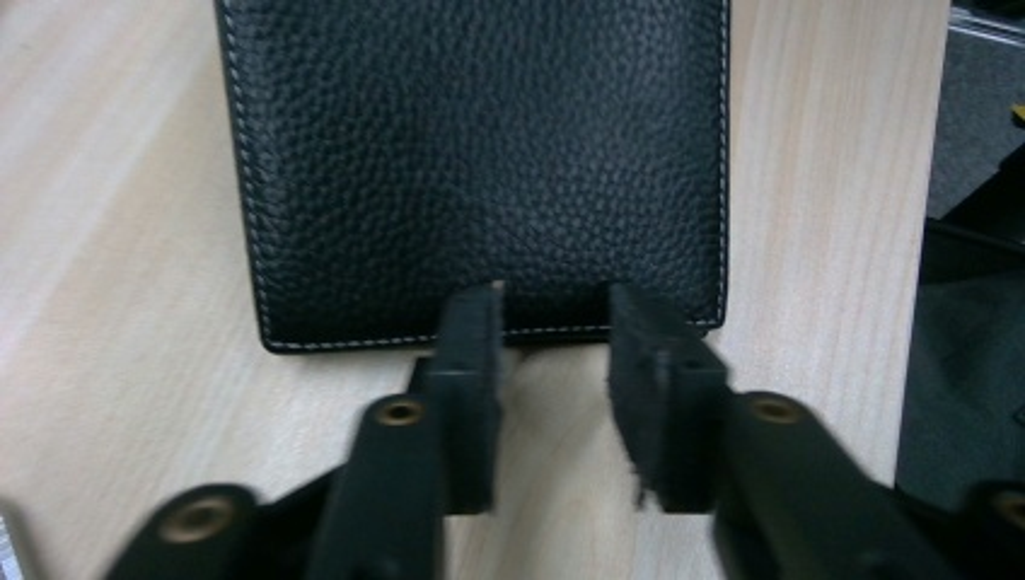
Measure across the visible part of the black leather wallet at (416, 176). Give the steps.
True span ≈ 8.8 cm
Endpoints: (240, 176), (726, 176)
Span in the image = 726 - 240 = 486 px
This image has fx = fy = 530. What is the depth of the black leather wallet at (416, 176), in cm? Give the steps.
Depth = focal length · true span / span in the image = 530 · 8.8 / 486 = 9.6 cm
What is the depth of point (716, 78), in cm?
9.8
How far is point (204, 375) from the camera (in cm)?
11.7
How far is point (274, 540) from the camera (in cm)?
6.0
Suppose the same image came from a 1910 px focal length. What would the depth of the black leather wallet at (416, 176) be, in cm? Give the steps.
Depth = focal length · true span / span in the image = 1910 · 8.8 / 486 = 34.6 cm
